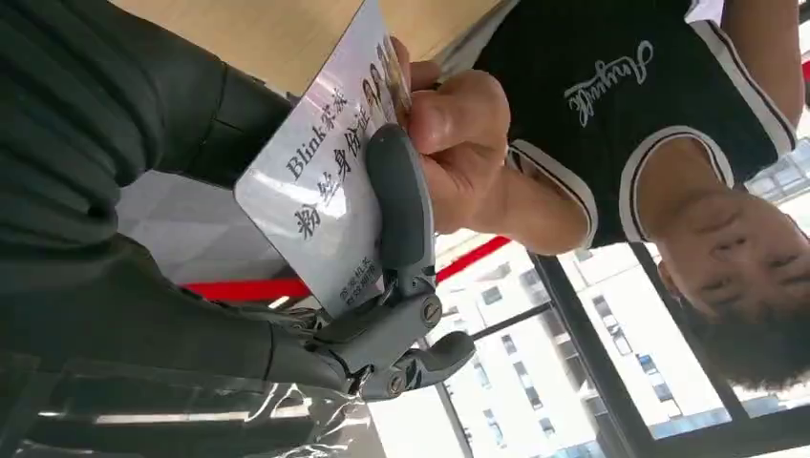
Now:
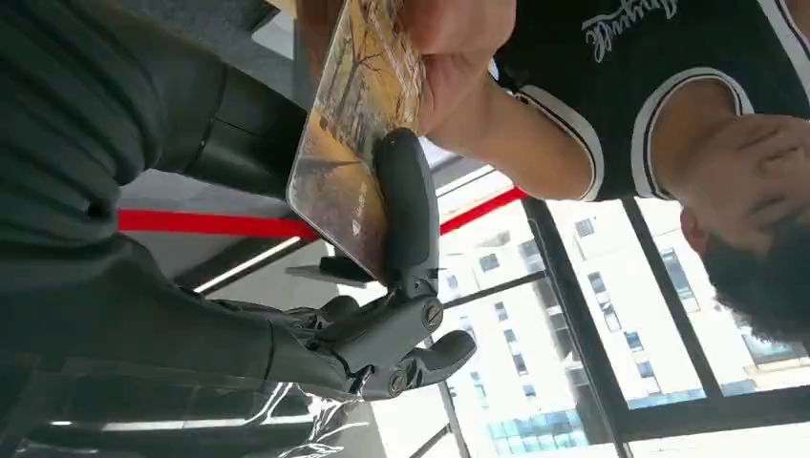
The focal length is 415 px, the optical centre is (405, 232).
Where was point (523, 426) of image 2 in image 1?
out of view
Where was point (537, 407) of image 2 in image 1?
[557, 443]
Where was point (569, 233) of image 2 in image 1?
[570, 261]
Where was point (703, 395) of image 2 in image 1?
[728, 417]
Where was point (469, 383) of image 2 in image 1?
[483, 423]
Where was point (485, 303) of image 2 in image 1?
[492, 337]
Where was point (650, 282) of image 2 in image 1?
[655, 303]
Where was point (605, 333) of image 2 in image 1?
[616, 357]
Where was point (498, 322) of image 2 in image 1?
[506, 354]
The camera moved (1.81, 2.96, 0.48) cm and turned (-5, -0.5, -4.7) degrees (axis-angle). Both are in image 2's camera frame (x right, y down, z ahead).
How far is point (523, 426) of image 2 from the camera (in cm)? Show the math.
In image 1: out of view, so can't triangulate
Depth by eye: about 308.3 cm
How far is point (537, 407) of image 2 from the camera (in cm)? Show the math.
In image 1: (557, 443)
Lens distortion: small
Without the rotation = (557, 443) rotated by (5, 0.5, 4.7) degrees = (539, 411)
Shift in y = 411 - 407 = 4 px, too small to triangulate
Depth by eye: about 304.4 cm
